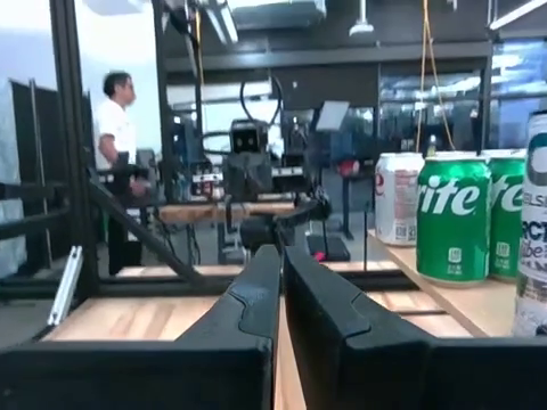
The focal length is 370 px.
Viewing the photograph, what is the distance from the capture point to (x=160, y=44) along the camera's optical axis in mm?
3350

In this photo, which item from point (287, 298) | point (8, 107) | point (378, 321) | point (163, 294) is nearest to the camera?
point (378, 321)

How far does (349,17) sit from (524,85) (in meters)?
2.122

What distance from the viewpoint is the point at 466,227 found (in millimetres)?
344

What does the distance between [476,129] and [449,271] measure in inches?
181.13

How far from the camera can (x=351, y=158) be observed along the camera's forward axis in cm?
436.9

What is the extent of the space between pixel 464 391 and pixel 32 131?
12.803ft

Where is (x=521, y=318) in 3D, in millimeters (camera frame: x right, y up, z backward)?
(168, -77, -260)

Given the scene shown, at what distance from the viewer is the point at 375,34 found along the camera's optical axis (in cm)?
425.0

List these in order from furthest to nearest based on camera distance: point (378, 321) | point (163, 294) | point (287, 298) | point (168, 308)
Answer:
point (163, 294), point (168, 308), point (287, 298), point (378, 321)

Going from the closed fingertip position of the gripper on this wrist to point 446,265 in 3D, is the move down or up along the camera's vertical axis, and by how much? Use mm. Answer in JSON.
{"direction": "down", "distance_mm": 40}

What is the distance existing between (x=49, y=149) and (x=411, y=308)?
3.530m

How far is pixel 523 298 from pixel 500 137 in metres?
4.840

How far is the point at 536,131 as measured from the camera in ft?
0.796

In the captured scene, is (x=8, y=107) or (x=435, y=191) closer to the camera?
(x=435, y=191)

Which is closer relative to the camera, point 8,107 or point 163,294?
point 163,294

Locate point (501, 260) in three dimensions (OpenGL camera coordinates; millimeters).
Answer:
(220, -53, -367)

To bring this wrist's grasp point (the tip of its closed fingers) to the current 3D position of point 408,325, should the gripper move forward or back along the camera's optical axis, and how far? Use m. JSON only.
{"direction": "back", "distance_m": 0.046}

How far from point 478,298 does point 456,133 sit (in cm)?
451.4

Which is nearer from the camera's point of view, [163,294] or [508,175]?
[508,175]

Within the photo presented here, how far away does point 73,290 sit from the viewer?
71.3 cm

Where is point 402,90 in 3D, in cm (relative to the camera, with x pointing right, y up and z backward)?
(148.6, 132.3, -432.9)

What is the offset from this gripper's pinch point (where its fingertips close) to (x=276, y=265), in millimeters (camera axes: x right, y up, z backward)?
(-4, 3, 22)

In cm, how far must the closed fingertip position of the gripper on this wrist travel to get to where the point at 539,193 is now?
21.4

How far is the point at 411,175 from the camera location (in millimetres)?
478

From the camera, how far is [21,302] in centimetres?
72.3

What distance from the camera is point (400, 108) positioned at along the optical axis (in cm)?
435.6
